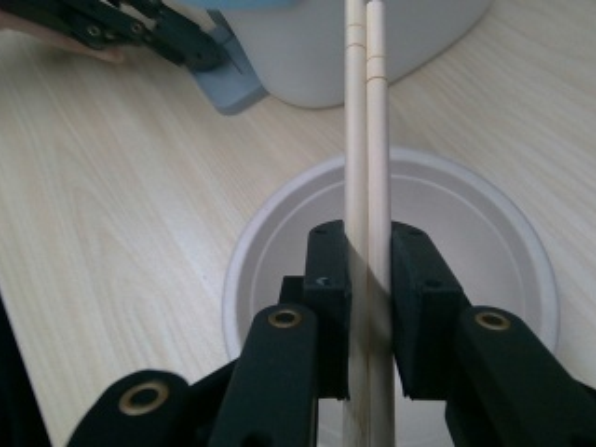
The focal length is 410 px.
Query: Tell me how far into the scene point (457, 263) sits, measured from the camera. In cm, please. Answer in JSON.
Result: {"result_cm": 19.1}
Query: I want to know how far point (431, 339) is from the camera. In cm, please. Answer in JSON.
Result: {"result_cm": 7.3}
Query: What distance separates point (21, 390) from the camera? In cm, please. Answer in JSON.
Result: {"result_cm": 28.7}
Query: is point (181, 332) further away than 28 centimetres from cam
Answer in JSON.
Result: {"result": false}
